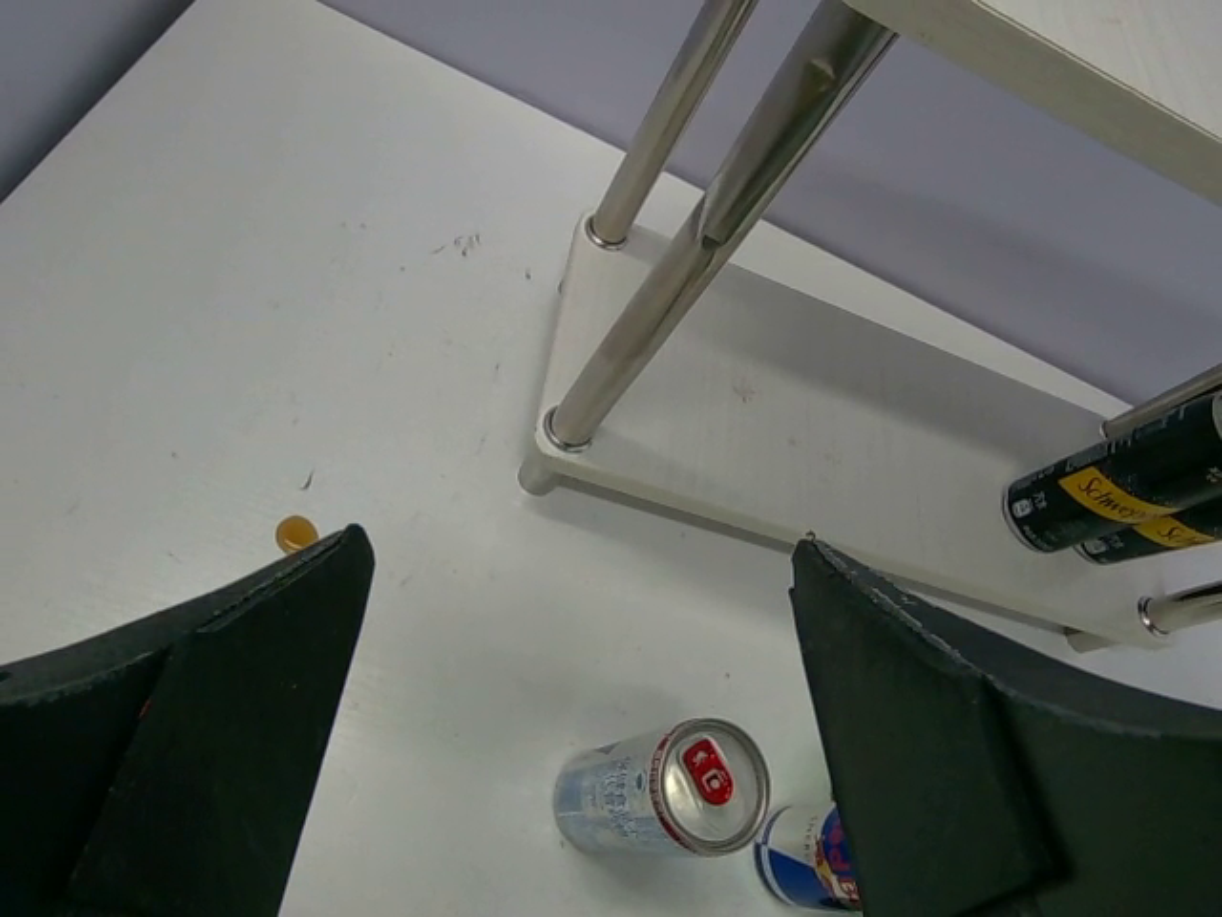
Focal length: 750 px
- What's the grasp width for the silver can at pixel (x=680, y=791)? (in cm) A rough figure will do. Don't use digits.
- Five centimetres.
- Which of the two, the silver shelf leg at pixel (x=842, y=42) or the silver can at pixel (x=680, y=791), is further from the camera?
- The silver can.
